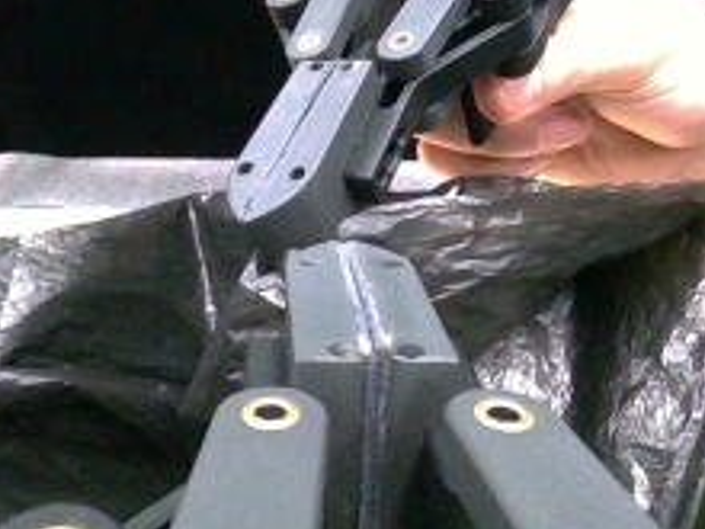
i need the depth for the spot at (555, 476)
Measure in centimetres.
Approximately 6.5 centimetres.
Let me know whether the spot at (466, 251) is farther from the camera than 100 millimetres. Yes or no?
Yes.
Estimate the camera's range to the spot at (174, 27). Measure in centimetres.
Approximately 131.2 centimetres.
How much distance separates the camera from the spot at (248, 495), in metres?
Approximately 0.061 metres.
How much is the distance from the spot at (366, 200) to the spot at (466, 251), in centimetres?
Approximately 2.5 centimetres.
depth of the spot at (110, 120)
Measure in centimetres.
Approximately 147.3 centimetres.
